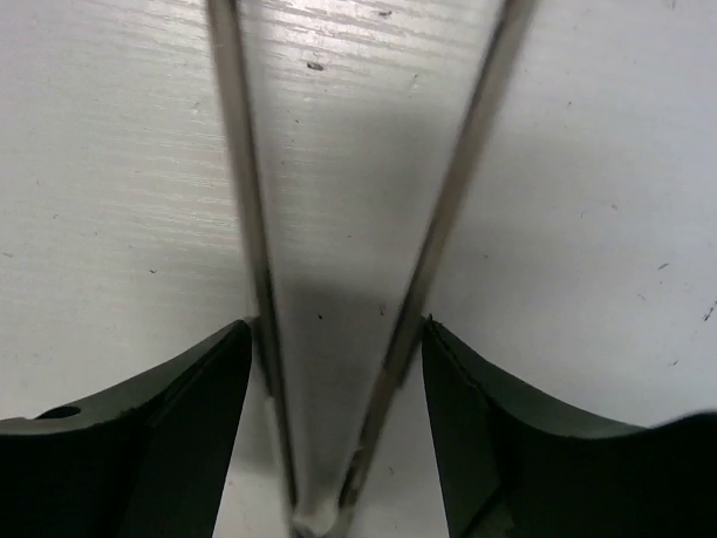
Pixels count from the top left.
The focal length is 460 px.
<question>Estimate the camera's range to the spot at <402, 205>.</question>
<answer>0.133m</answer>
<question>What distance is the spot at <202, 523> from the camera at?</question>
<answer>0.099m</answer>
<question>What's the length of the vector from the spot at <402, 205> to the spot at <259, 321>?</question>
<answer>0.058m</answer>
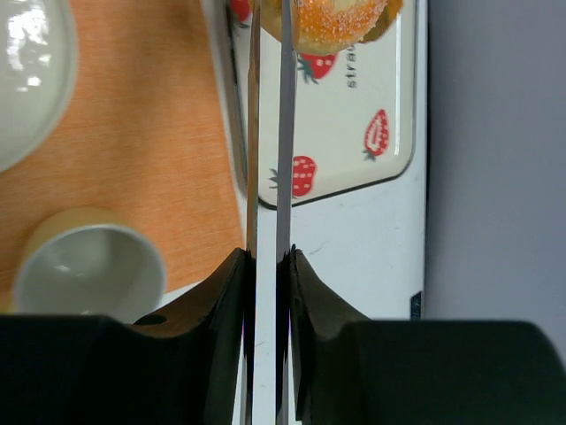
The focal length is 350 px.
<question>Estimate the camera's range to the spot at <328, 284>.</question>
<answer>0.474m</answer>
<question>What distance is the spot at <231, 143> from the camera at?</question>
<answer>0.338m</answer>
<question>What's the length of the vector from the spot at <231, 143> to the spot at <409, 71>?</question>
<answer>0.280m</answer>
